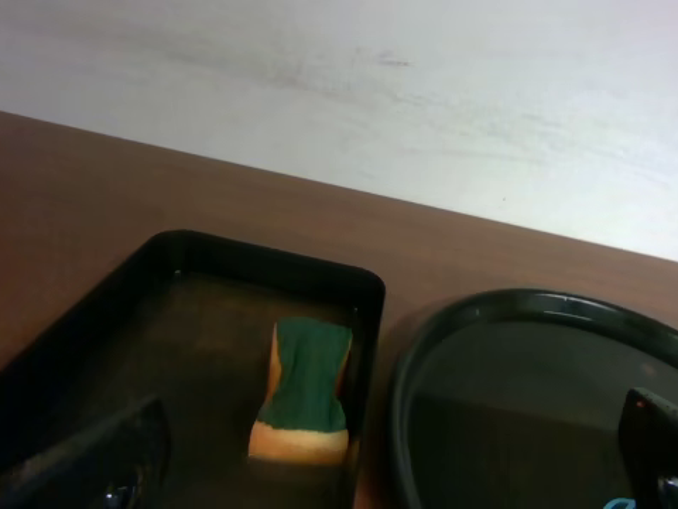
> What's the along-axis gap between the gripper tips and the green-and-yellow sponge at (304, 389) (centimetres)? No need to be exact. Digits only.
14
> What's the spacing between the jaw tips and the rectangular black tray at (263, 255) (centimetres)? No need to be exact. Digits only.
30
> Lateral shift needed to align the end effector with the green-and-yellow sponge at (304, 389) (centimetres)? No need to be exact. Digits only. Use signs: + is left.
6
